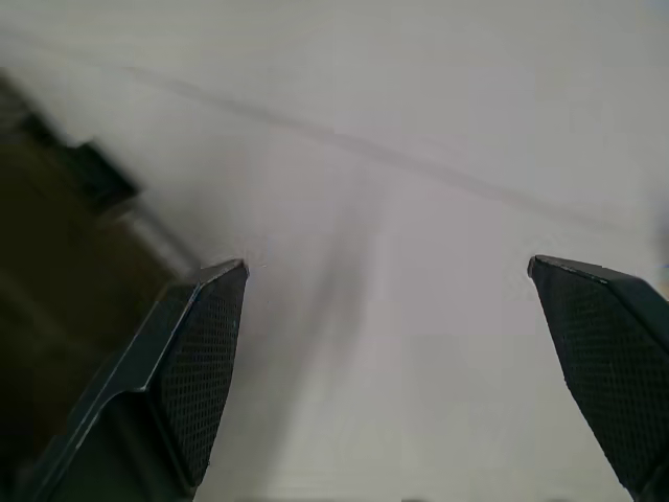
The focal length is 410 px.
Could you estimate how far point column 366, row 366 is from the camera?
Around 176 millimetres.
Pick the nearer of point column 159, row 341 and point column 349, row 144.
Point column 159, row 341.
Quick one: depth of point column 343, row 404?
Around 166 millimetres.
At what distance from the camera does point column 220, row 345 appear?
Around 80 millimetres.
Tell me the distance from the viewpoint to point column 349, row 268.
Around 200 millimetres.
